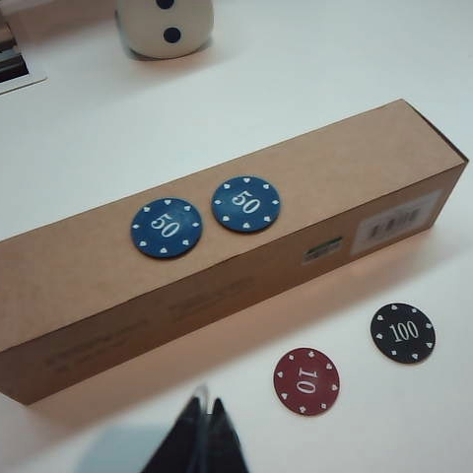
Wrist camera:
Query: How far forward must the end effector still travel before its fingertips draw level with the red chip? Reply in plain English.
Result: Around 126mm to go.
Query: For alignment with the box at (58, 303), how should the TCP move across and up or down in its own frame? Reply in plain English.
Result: Shift 85mm to the left and 56mm down.
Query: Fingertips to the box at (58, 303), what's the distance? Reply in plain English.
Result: 151mm from the fingertips.
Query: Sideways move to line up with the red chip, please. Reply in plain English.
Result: For the red chip: 42mm to the right.
